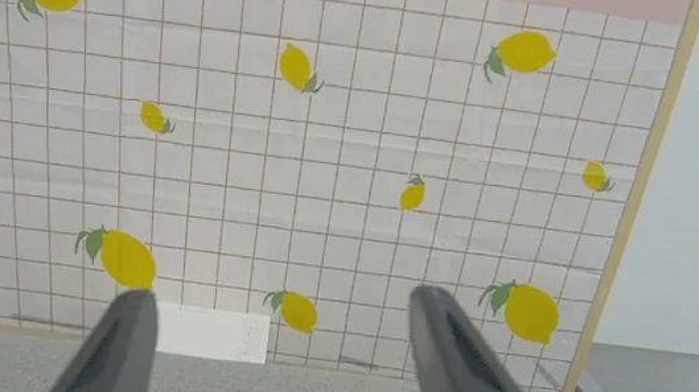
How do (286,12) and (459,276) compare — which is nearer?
(286,12)

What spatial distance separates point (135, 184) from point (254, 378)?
541 mm

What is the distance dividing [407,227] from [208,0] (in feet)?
1.307

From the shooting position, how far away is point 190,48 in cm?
83.8

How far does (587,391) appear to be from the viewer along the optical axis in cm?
103.2

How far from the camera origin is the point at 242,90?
859 mm

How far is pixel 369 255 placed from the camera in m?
0.938

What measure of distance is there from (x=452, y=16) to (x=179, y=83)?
35.3 centimetres

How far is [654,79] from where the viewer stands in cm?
89.7

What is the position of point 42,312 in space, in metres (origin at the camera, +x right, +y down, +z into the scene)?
(-0.468, 0.174, 0.932)

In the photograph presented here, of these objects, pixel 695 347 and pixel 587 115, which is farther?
pixel 695 347

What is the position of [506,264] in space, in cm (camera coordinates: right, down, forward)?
(21.5, 9.8, 95.4)

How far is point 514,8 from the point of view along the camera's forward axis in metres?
0.861

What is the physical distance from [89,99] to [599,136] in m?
0.669

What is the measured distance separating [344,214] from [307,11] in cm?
27.0

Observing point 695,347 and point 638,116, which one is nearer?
point 638,116

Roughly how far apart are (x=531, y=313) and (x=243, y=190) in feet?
1.480

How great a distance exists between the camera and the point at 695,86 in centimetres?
109.1

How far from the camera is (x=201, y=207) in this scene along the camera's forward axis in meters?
0.900

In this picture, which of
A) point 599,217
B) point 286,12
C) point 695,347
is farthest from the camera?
point 695,347

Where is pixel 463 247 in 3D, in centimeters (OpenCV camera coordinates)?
(15.3, 7.3, 94.2)

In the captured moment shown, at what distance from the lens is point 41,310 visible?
0.930 metres

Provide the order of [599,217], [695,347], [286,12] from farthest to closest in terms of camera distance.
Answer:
[695,347] → [599,217] → [286,12]
